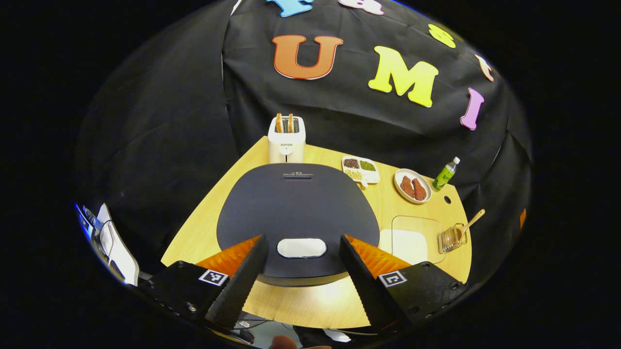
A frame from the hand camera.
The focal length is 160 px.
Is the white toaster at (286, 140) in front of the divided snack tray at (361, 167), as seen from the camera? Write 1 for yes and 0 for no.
1

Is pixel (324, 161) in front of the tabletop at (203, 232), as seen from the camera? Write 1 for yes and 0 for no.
0

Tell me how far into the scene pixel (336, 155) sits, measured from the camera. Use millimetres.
Close to 650 mm.

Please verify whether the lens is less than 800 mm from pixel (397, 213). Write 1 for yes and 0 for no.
1

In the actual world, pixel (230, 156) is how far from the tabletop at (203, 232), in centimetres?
Estimated: 64.6 cm.

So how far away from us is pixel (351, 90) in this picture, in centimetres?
Its depth is about 55.2 cm.

